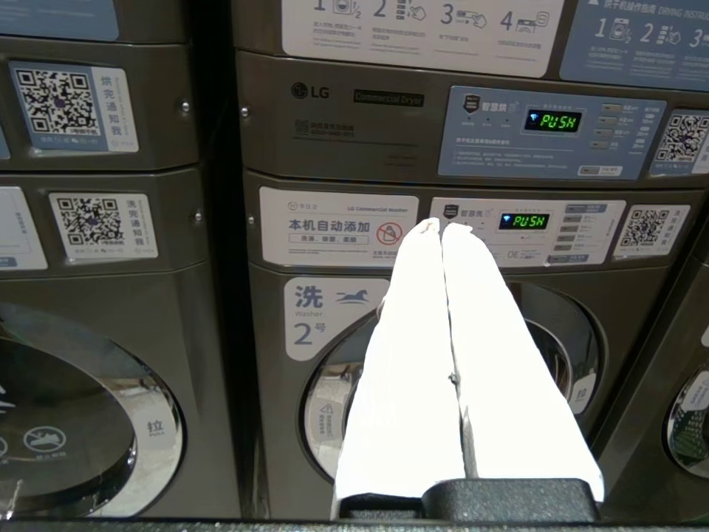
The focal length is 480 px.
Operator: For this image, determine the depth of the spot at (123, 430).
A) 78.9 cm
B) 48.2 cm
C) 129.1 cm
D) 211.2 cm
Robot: A
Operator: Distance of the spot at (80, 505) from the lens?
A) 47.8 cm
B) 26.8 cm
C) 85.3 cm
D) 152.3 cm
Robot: C
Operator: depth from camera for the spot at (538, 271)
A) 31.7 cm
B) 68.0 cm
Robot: B
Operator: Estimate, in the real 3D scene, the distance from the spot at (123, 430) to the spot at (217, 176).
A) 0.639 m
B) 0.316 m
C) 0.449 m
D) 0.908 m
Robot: C
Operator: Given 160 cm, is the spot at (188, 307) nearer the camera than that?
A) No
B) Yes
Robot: B
